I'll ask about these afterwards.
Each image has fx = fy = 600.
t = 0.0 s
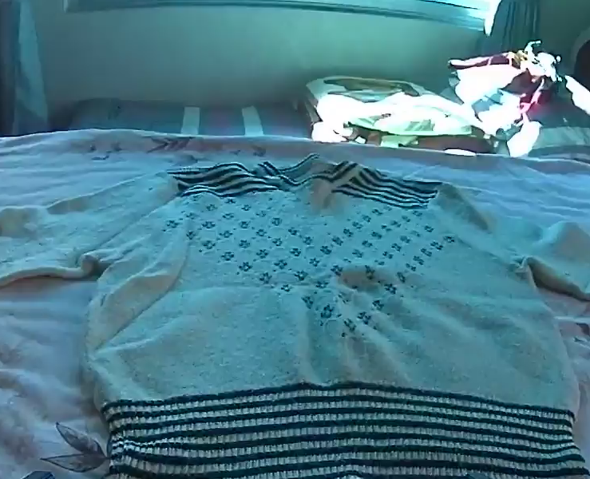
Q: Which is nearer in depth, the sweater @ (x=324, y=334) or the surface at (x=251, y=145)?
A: The sweater @ (x=324, y=334).
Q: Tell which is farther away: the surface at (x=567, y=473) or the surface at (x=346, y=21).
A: The surface at (x=346, y=21).
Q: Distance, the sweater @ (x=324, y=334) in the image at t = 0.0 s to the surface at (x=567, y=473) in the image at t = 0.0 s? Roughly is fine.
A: 0.20 m.
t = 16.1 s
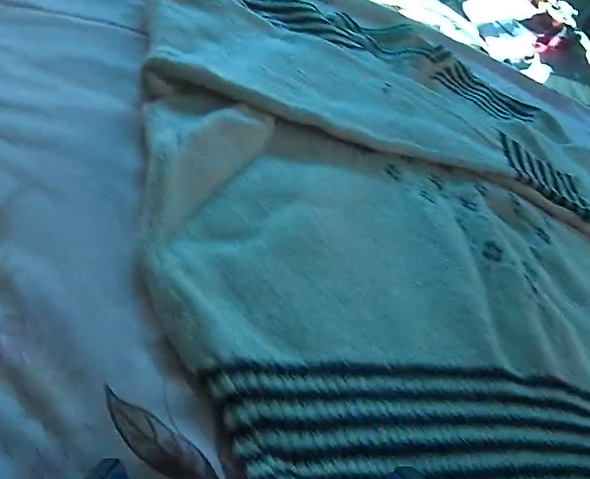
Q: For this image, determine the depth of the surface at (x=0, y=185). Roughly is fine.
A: 0.21 m.
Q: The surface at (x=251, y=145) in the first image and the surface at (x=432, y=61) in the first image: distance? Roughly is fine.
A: 1.71 m.
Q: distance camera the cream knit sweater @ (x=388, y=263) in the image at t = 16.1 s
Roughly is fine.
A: 0.27 m.
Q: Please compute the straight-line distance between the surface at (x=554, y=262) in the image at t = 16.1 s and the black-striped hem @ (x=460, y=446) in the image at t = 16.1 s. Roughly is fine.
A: 0.18 m.
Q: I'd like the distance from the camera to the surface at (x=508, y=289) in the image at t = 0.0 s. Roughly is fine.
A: 0.53 m.
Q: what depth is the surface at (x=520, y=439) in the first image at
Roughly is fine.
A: 0.35 m.
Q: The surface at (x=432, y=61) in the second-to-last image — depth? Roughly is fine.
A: 2.30 m.
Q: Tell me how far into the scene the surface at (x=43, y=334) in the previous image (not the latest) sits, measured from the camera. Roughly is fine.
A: 0.42 m.
